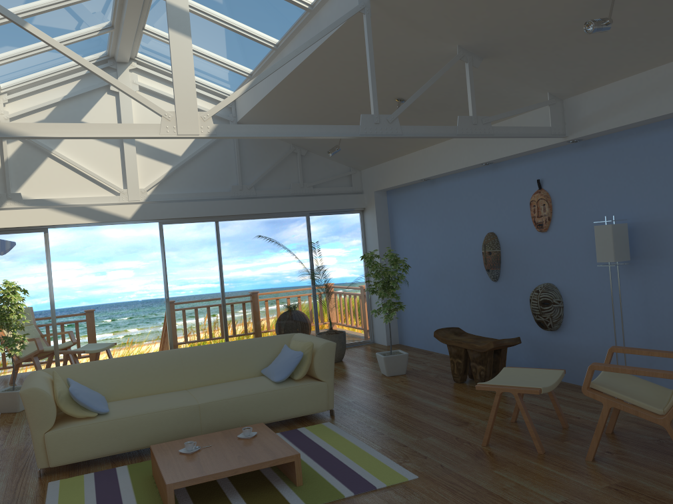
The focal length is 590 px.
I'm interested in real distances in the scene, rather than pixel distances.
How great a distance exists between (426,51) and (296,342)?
8.97ft

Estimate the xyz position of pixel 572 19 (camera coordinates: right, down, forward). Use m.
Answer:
(1.58, -1.56, 3.97)

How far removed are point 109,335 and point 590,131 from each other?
1159 centimetres

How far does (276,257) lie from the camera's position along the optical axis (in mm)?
8152

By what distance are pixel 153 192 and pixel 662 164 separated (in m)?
5.70

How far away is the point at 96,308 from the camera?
13.3 m

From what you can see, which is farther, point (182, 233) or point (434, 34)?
point (182, 233)

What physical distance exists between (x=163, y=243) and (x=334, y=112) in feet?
9.06

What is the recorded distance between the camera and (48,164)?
7.08 meters

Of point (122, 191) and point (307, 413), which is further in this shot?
point (122, 191)

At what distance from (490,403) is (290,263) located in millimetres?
3879

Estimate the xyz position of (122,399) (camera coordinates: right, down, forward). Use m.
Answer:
(-1.79, 1.24, 4.96)

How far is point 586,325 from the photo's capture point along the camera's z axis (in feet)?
17.4

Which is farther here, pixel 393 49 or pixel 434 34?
pixel 393 49

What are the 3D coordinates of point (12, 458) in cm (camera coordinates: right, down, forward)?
(-257, 164, 469)

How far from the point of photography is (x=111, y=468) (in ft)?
14.0

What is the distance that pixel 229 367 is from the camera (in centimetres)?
534

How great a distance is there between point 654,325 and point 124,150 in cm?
610

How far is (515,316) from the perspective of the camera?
6.15 m

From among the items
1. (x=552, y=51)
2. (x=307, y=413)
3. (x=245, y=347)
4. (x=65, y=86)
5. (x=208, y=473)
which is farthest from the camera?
(x=65, y=86)

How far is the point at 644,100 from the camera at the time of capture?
4364 mm

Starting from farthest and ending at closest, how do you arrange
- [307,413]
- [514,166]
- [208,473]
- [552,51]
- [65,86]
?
[65,86]
[514,166]
[307,413]
[552,51]
[208,473]

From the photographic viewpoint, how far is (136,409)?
4478mm
